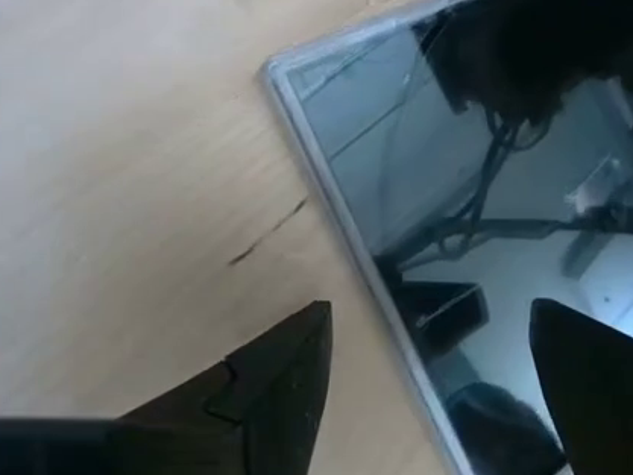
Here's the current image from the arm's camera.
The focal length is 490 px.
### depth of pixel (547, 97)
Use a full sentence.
Pixel (547, 97) sits 13.0 centimeters from the camera.

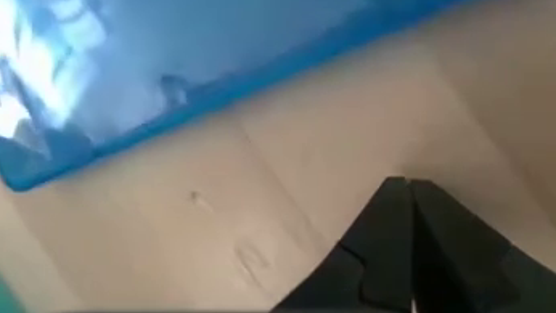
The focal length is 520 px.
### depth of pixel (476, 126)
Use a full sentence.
Pixel (476, 126) sits 9.5 centimeters from the camera.

